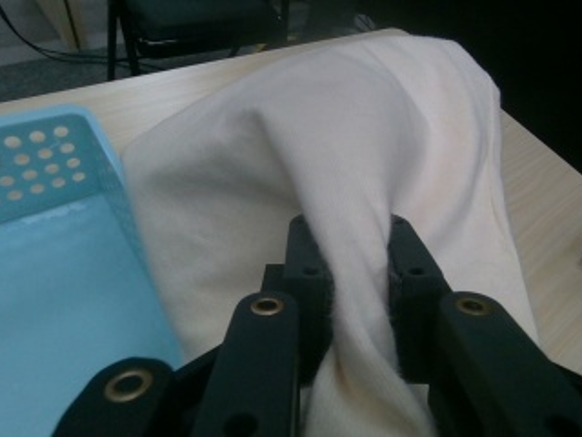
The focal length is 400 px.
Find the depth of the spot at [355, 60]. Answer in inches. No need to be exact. 6
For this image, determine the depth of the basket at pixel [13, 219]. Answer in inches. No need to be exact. 12
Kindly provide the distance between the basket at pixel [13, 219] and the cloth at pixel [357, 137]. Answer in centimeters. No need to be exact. 31
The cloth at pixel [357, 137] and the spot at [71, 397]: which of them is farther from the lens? spot at [71, 397]
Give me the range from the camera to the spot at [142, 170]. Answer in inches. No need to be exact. 6
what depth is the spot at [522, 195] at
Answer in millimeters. 445
